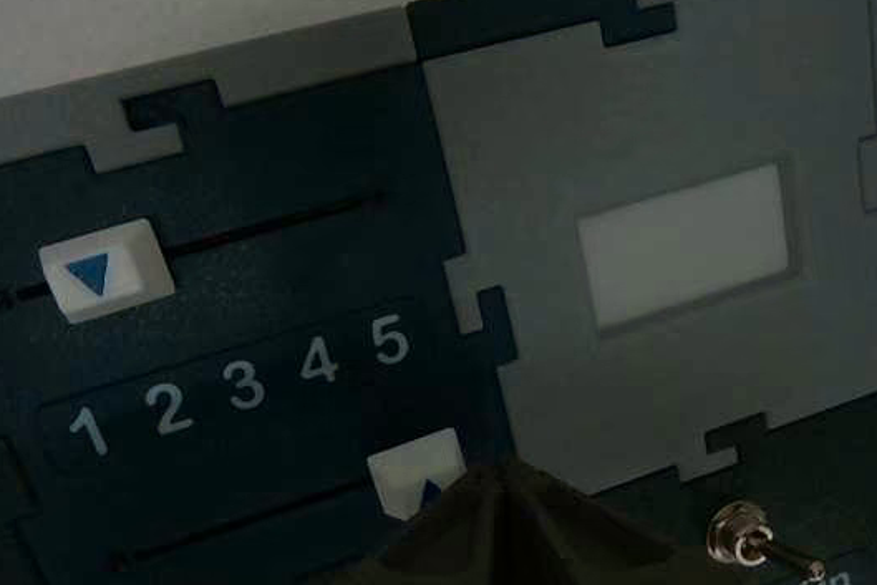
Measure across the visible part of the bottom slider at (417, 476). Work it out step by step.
Physical size ≈ 1.9 cm
Opposite edges: (377, 492), (465, 459)
Apparent size = √((465 - 377)² + (492 - 459)²) = 94 px
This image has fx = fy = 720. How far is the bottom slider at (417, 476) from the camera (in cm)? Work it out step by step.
Depth = focal length × physical size / apparent size = 720 × 1.9 / 94 = 14.6 cm
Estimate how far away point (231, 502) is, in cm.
14.6
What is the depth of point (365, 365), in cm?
14.6
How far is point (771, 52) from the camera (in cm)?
15.1
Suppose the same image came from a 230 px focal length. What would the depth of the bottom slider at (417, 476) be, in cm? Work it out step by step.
Depth = focal length × physical size / apparent size = 230 × 1.9 / 94 = 4.6 cm
